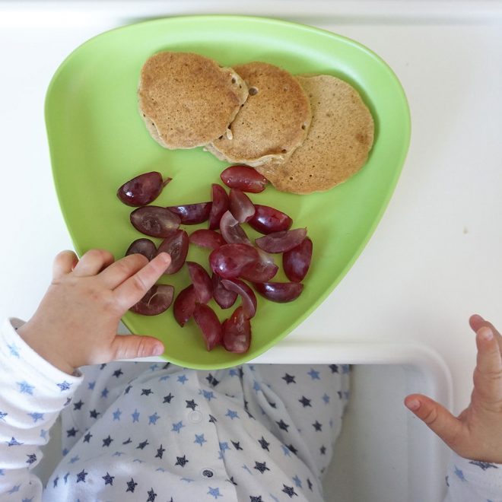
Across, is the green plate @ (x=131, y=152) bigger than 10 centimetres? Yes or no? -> Yes
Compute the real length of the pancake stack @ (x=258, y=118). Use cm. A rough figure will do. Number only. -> 14
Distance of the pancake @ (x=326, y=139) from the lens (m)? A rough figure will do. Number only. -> 0.48
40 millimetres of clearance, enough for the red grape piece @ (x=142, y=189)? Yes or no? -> Yes
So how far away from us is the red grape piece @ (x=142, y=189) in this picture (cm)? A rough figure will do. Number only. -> 46
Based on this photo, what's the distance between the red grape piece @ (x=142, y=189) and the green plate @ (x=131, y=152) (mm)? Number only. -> 29
